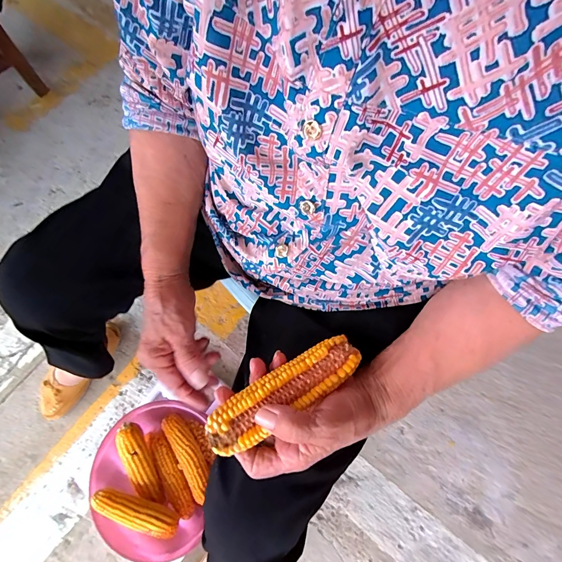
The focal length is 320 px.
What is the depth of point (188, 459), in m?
0.63
